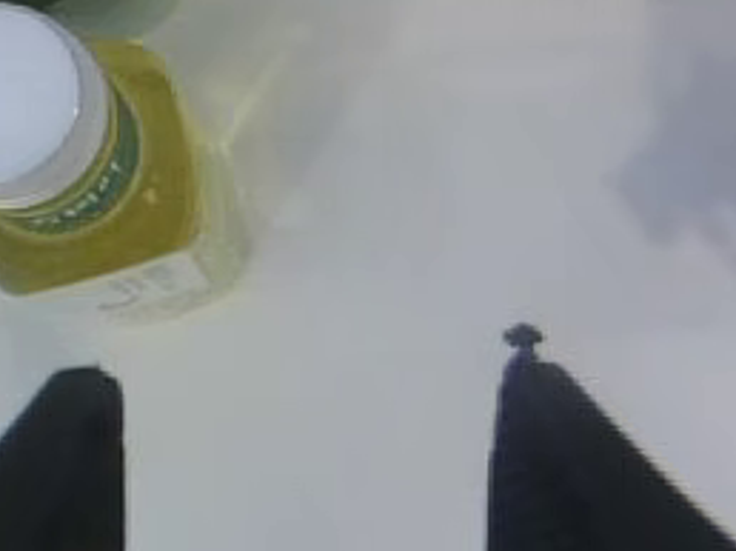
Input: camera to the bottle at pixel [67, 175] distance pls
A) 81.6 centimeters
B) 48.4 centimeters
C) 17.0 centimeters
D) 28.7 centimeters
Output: D)
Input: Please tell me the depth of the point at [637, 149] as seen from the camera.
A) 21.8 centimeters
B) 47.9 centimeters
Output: B)
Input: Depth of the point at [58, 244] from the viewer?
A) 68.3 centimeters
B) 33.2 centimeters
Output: B)
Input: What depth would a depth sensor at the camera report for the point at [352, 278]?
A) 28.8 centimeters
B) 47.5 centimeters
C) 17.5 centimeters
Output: B)
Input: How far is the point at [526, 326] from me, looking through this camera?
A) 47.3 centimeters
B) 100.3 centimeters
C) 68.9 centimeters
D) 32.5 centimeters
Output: A)
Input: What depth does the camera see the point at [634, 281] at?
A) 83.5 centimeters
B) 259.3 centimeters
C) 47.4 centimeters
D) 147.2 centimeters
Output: C)
